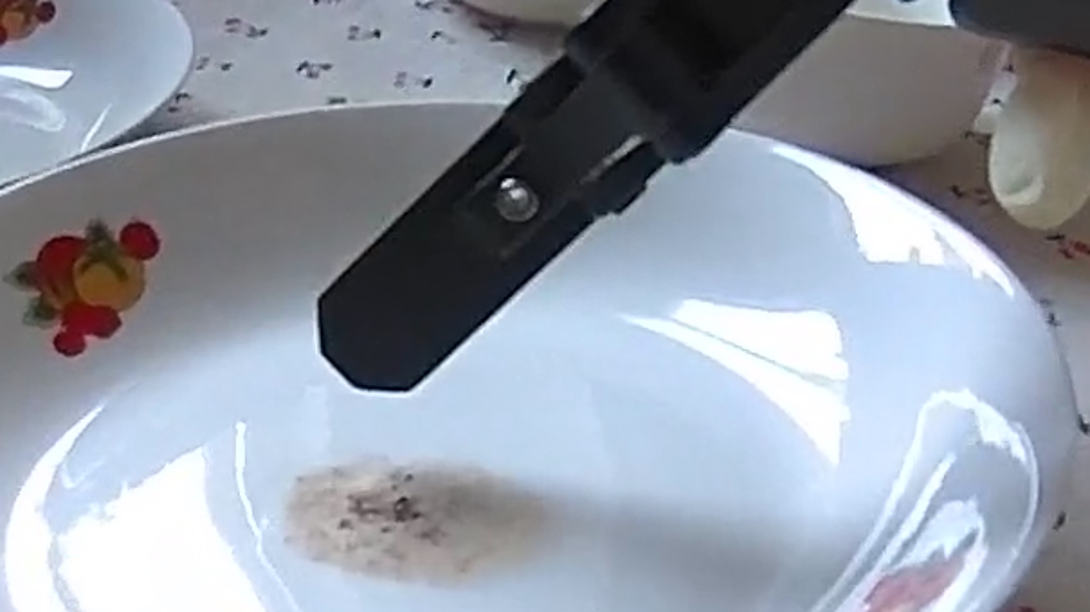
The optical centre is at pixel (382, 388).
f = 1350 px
- What translation vector, in cm, points from the camera to the brown stain? Axes: x right, y down, z forward.
= (0.5, 1.9, 18.8)
